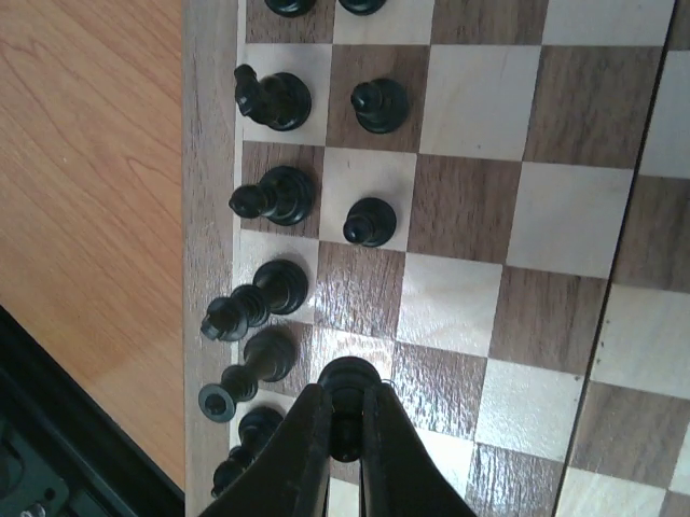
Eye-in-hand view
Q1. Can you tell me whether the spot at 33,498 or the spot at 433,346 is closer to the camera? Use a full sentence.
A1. Looking at the spot at 33,498 and the spot at 433,346, what sits nearer the lens is the spot at 433,346.

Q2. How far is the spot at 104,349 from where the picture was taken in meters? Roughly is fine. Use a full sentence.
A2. From the lens, the spot at 104,349 is about 0.21 m away.

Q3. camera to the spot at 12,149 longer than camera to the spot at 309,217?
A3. Yes

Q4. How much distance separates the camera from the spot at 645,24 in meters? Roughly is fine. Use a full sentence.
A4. Looking through the camera, the spot at 645,24 is about 0.10 m away.

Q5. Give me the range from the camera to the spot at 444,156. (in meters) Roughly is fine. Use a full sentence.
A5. The z-distance from the camera to the spot at 444,156 is 0.12 m.

